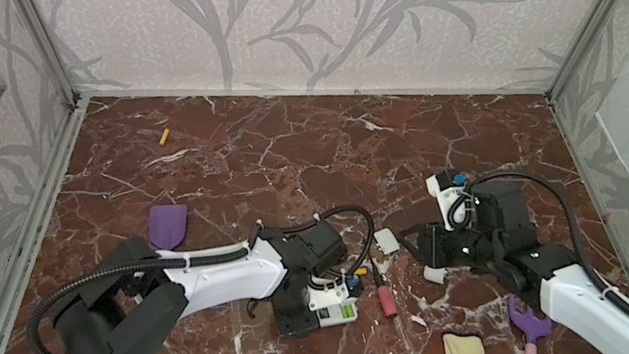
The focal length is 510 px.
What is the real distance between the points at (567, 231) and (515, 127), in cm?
27.7
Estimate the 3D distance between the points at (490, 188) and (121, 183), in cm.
74.5
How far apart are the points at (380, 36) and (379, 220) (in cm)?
42.7
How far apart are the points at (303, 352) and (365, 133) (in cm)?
51.5
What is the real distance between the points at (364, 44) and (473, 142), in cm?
33.6
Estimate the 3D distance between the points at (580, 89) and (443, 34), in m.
0.36
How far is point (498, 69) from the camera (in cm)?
125.2
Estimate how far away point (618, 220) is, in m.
1.07
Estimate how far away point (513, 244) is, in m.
0.67
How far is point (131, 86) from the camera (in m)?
1.28
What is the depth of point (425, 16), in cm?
113.5
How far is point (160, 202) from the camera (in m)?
1.06
